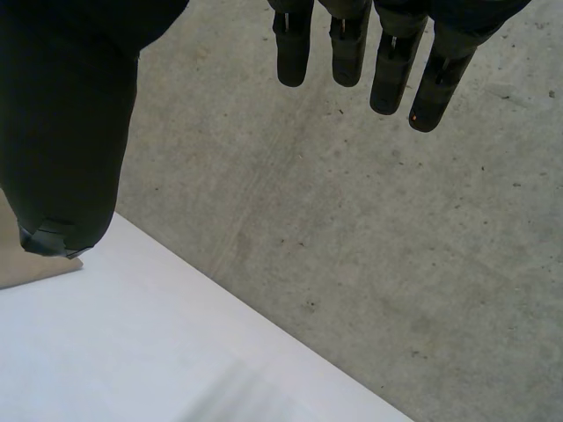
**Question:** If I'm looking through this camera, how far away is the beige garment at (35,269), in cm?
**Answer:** The camera is 45 cm from the beige garment at (35,269).

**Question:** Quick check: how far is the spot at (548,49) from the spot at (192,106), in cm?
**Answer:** My estimate is 65 cm.

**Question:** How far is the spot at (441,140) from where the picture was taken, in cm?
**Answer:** I'd estimate 60 cm.

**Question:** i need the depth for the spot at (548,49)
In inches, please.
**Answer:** The camera is 22 in from the spot at (548,49).

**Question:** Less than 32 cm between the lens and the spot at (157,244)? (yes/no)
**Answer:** No.

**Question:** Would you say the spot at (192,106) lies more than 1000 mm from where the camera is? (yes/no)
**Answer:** No.

